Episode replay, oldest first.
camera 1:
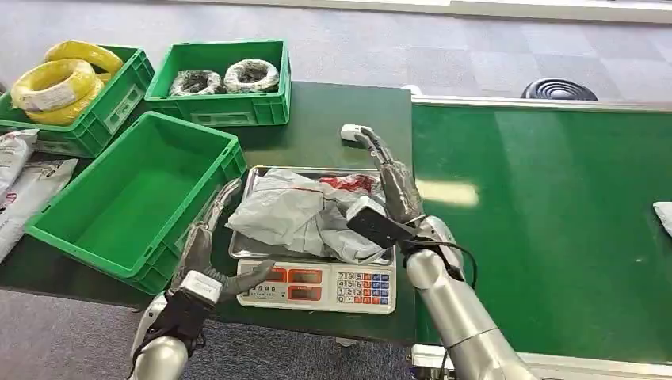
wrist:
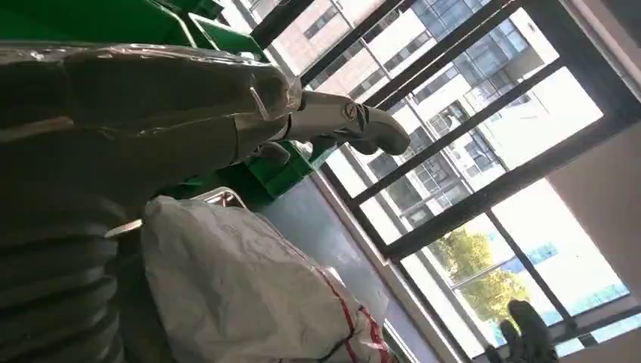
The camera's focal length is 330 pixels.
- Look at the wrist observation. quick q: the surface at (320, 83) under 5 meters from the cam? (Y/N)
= Y.
